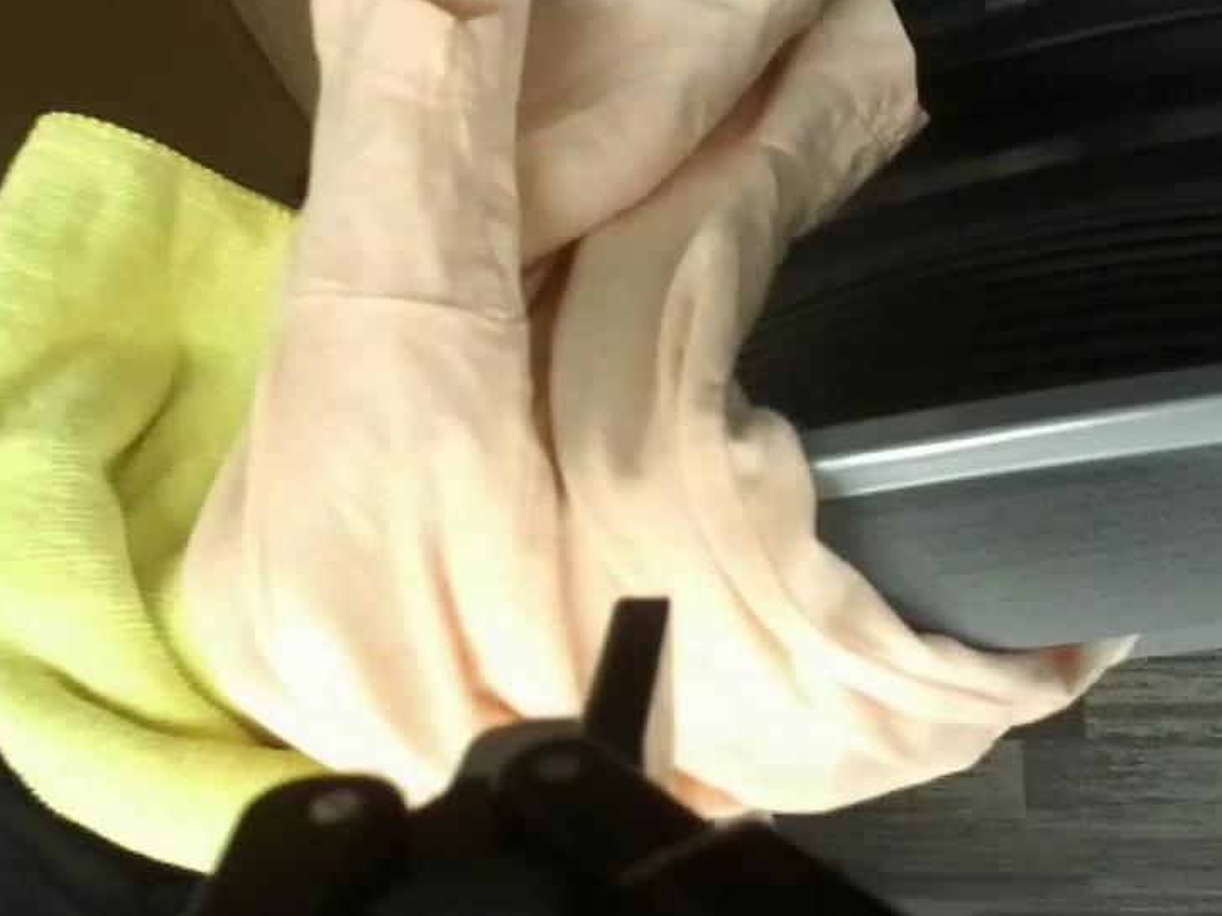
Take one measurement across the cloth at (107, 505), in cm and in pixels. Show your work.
Real span ≈ 16.8 cm
Opposite edges: (88, 120), (124, 848)
Span in the image = √((124 - 88)² + (848 - 120)²) = 729 px
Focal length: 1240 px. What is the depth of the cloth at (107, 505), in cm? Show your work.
Distance from the camera = focal length · real span / span in the image = 1240 · 16.8 / 729 = 28.6 cm
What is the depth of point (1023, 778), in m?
1.894
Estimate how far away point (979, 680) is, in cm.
24.4
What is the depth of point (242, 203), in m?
0.316
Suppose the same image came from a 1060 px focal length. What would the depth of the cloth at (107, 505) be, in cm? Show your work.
Distance from the camera = focal length · real span / span in the image = 1060 · 16.8 / 729 = 24.4 cm
